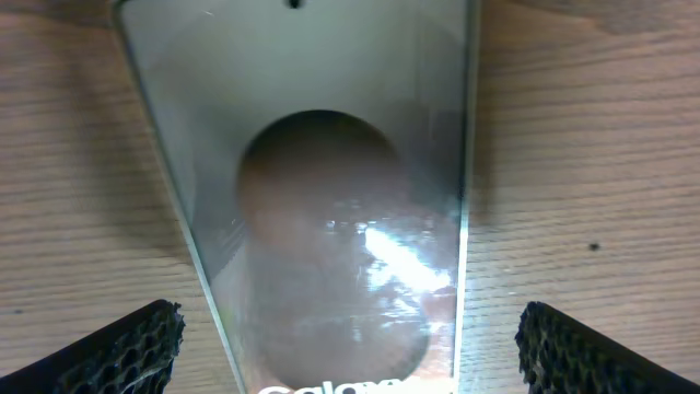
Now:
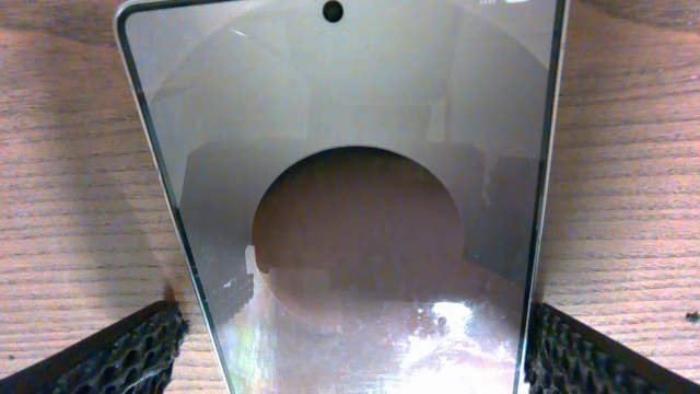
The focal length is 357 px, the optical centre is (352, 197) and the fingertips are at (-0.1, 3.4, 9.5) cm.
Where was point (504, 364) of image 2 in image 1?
[445, 290]
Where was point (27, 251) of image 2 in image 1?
[33, 213]
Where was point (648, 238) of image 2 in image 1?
[556, 183]
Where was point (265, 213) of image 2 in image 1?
[244, 171]
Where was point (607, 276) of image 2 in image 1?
[527, 216]
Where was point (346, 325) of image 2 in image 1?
[320, 263]
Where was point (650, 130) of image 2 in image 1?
[552, 95]
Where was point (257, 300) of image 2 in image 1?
[245, 248]
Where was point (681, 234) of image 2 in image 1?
[582, 179]
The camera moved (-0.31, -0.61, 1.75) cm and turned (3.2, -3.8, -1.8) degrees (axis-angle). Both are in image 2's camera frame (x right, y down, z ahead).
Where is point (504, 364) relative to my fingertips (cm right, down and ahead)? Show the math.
Same point in image 1: (445, 290)
Lens distortion: small
Corrected for the turn = (445, 290) rotated by (-3.2, 3.8, 1.8) degrees = (469, 317)
Shift in y = 317 − 364 = -47 px
Pixels from centre = 317 − 197 = 120 px
Depth = (focal length × move down − pixels from centre × move ahead) / shift = (357 × (-0.61) − 120 × 1.75) / (-47) = (-217.77 − 210) / (-47) = -427.77 / (-47) = 9.1 cm
Right of the camera = (x − centre x) × depth / focal length = (504 − 352) × 9.1 / 357 = 3.9 cm
Down from the camera = (y − centre y) × depth / focal length = (364 − 197) × 9.1 / 357 = 4.3 cm
From the fingertips = (right, down, depth) − fingertips = (3.9, 4.3, 9.1) − (-0.1, 3.4, 9.5) = (4.0, 0.9, -0.4) cm
Would closing now pinch that exact spot? maybe
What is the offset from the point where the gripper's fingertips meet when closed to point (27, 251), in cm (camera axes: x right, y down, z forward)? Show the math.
Same point in image 1: (33, 213)
Lens distortion: small
Corrected for the turn = (33, 213) rotated by (-3.2, 3.8, 1.8) degrees = (72, 222)
Shift in x = 72 − 27 = 45 px
Pixels from centre = 72 − 352 = -280 px
Depth = (focal length × move right − pixels from centre × move ahead) / shift = (357 × (-0.31) − (-280) × 1.75) / 45 = (-110.67 − (-490)) / 45 = 379.33 / 45 = 8.4 cm
Right of the camera = (x − centre x) × depth / focal length = (27 − 352) × 8.4 / 357 = -7.6 cm
Down from the camera = (y − centre y) × depth / focal length = (251 − 197) × 8.4 / 357 = 1.3 cm
From the fingertips = (right, down, depth) − fingertips = (-7.6, 1.3, 8.4) − (-0.1, 3.4, 9.5) = (-7.5, -2.1, -1.1) cm
Would closing now pinch that exact spot? no
